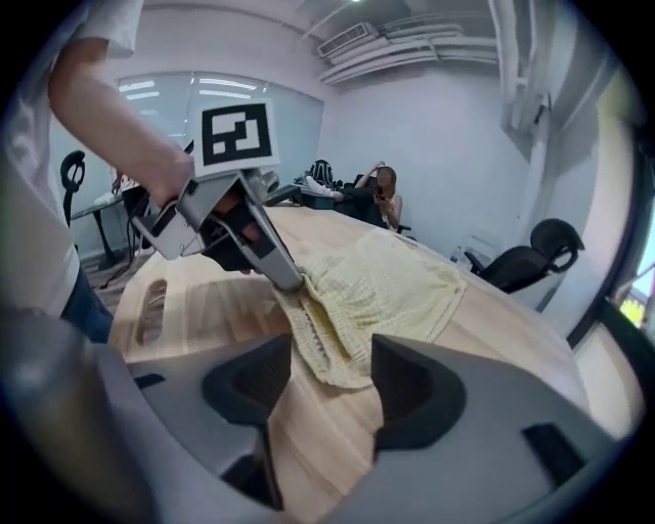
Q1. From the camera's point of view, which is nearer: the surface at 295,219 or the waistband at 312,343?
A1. The waistband at 312,343

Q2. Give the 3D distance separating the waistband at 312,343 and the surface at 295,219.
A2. 46.2 cm

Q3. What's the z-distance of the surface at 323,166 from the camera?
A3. 201.7 cm

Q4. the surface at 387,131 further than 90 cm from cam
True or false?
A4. True

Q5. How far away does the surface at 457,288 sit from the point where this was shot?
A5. 26.0 cm

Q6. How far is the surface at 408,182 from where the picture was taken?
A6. 165.6 cm

